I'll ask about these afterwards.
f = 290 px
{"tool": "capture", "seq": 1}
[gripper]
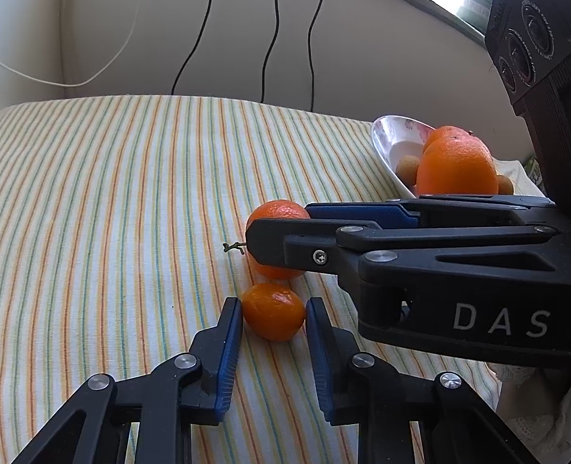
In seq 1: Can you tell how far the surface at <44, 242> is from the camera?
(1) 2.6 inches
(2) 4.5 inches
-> (2)
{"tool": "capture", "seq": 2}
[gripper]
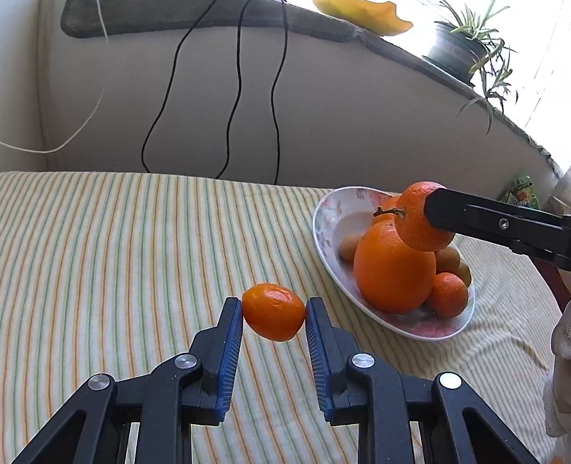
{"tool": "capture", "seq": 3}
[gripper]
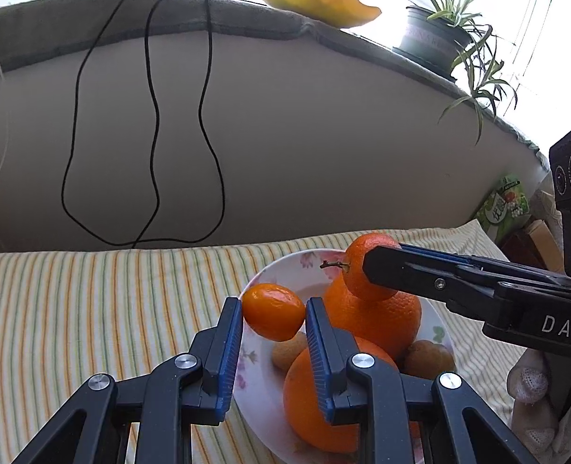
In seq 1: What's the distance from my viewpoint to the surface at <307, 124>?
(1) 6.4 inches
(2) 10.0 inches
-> (2)
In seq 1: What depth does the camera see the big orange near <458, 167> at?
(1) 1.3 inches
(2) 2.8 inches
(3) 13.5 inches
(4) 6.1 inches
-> (4)
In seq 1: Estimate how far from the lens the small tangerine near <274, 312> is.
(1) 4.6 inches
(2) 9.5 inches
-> (1)
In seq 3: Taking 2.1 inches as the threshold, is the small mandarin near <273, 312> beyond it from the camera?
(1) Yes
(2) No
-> (1)
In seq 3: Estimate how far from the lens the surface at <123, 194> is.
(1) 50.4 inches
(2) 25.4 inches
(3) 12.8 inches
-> (3)
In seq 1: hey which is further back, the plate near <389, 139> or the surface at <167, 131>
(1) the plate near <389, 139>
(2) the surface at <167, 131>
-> (1)
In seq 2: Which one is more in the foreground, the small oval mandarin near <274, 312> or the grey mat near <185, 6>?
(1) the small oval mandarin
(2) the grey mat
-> (1)
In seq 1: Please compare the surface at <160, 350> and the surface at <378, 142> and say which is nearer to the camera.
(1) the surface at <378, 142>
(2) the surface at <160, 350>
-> (2)
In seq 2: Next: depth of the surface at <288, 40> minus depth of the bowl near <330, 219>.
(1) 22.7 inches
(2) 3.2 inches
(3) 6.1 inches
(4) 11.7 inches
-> (2)
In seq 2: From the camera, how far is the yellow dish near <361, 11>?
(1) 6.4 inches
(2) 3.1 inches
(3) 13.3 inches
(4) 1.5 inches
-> (3)
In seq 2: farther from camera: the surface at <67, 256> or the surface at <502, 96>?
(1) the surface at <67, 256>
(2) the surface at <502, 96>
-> (2)
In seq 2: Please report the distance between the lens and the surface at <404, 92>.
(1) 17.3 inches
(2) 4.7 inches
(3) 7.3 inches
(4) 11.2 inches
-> (1)
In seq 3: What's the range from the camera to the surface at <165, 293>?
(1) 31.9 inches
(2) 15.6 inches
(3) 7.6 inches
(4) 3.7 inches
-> (3)
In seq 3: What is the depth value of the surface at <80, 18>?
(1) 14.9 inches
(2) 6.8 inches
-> (2)
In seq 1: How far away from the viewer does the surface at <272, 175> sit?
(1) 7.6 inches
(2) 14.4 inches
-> (1)
